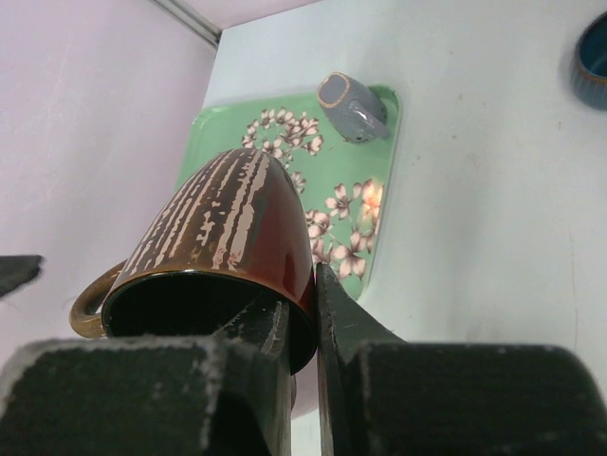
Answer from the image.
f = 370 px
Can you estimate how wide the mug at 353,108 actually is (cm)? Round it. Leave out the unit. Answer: 6
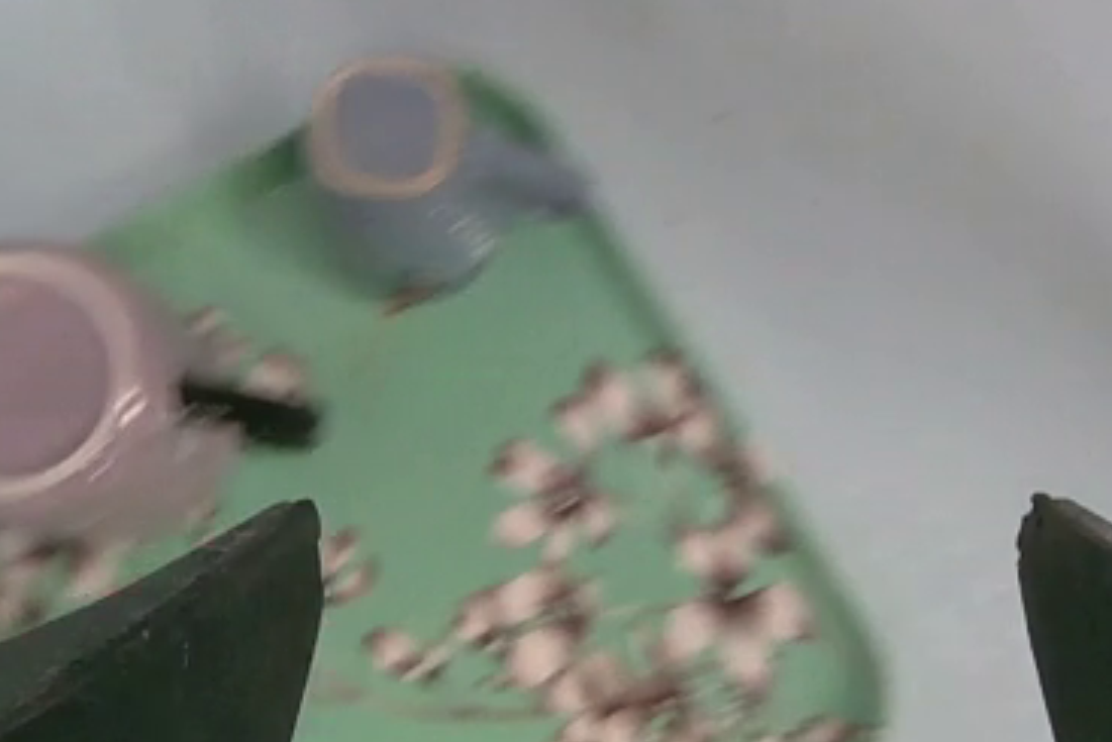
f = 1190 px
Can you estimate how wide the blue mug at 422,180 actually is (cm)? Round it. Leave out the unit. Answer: 6
